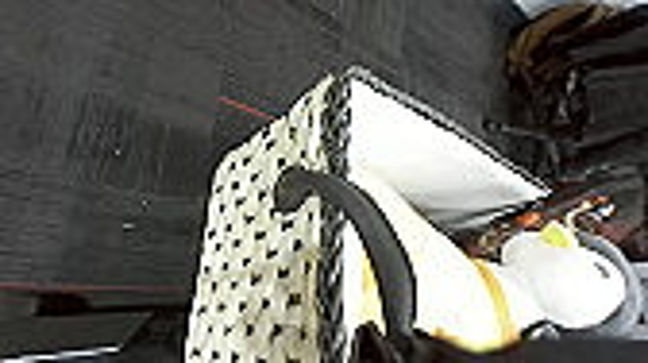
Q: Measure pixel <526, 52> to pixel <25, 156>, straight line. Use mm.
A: 1979 millimetres
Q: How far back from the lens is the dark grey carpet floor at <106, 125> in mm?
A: 674 millimetres
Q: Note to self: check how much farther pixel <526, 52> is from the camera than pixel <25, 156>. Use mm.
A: 1092 millimetres
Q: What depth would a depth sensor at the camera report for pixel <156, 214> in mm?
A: 722 millimetres
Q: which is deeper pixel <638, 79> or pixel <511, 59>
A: pixel <511, 59>
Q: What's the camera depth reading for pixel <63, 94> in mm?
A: 634 millimetres
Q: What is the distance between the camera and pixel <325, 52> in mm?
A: 1036 millimetres
